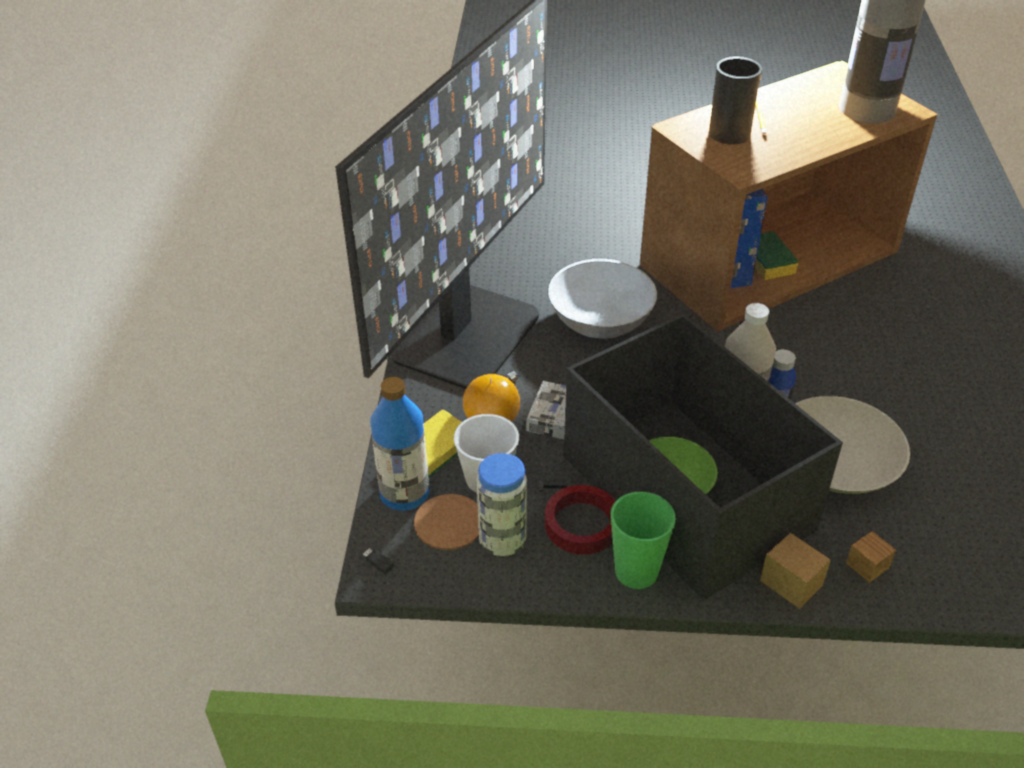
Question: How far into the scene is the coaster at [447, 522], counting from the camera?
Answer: roughly 146cm

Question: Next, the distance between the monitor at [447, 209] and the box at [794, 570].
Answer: roughly 67cm

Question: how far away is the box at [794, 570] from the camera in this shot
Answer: roughly 134cm

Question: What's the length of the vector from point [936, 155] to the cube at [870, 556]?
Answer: roughly 108cm

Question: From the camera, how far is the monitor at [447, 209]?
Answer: roughly 153cm

